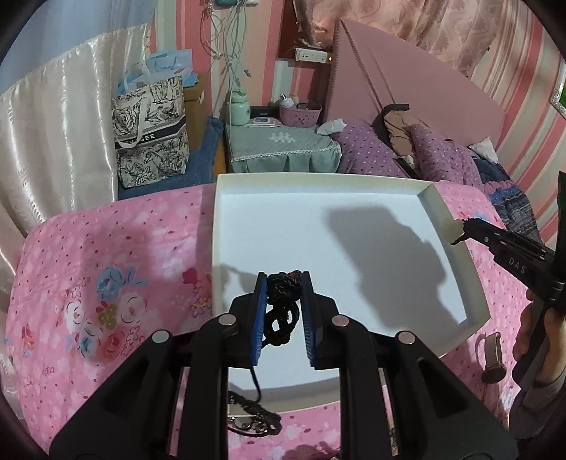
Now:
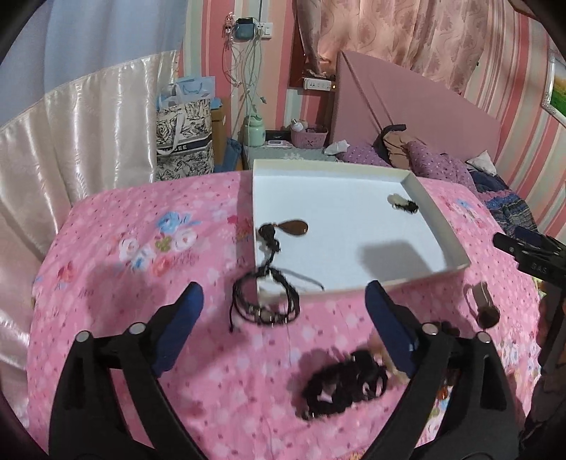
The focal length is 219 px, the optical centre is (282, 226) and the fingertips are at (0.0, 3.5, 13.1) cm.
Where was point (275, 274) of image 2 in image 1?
[246, 404]
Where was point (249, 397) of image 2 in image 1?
out of view
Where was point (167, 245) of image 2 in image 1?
[112, 318]
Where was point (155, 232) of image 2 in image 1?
[96, 299]
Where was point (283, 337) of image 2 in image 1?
[264, 439]
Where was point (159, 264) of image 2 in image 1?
[107, 345]
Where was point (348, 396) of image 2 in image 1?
out of view
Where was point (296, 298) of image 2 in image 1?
[276, 419]
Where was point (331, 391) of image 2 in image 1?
out of view
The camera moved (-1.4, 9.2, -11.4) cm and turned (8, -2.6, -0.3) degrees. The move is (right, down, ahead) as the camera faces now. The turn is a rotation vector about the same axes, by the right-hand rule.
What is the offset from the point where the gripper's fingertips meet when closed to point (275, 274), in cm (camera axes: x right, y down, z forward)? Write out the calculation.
In image 1: (246, 404)
Lens distortion: too large to triangulate
Estimated depth ≈ 21.2 cm
Right of the camera ≈ -0.7 cm
Down from the camera ≈ 4.8 cm
Offset = (right, down, depth) − fingertips = (-0.7, 4.8, 21.2) − (0.0, 3.5, 13.1) = (-0.7, 1.3, 8.1) cm
Is that point where the fingertips would close? no
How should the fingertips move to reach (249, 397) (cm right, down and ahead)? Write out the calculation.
In image 1: out of view, so can't triangulate
Estimated depth ≈ 16.6 cm
Right of the camera ≈ -3.3 cm
Down from the camera ≈ 17.0 cm
Offset = (right, down, depth) − fingertips = (-3.3, 17.0, 16.6) − (0.0, 3.5, 13.1) = (-3.3, 13.5, 3.5) cm
Is that point where the fingertips would close? no
